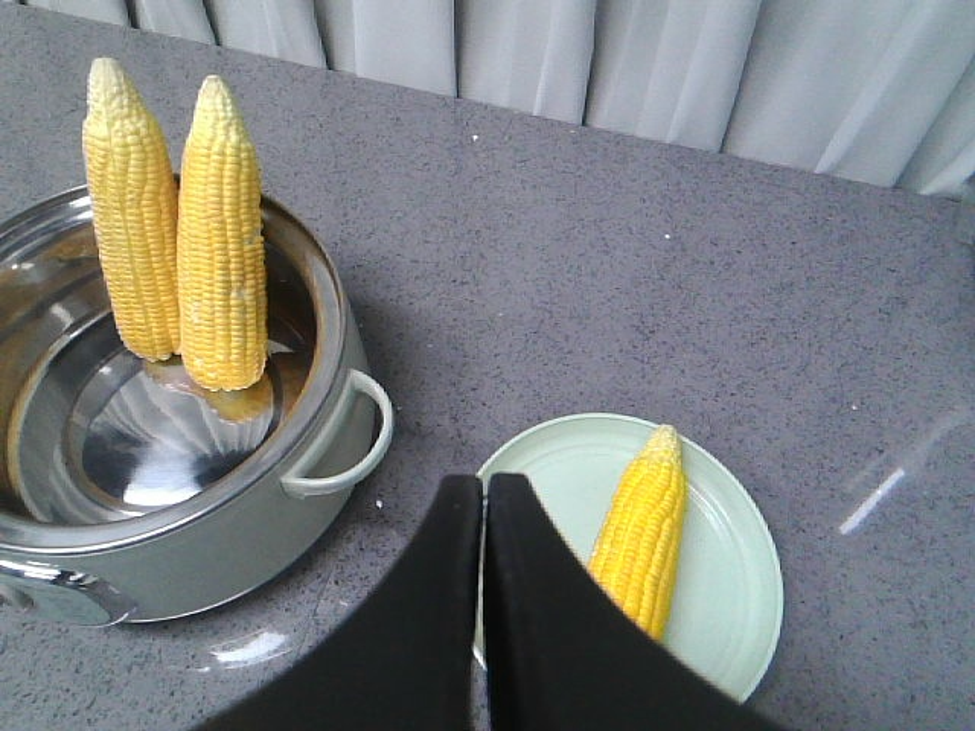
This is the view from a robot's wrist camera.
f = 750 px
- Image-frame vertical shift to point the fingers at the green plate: down
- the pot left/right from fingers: 8 inches left
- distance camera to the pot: 18 inches
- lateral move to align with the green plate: 6 inches right
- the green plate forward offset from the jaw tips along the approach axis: 10 inches
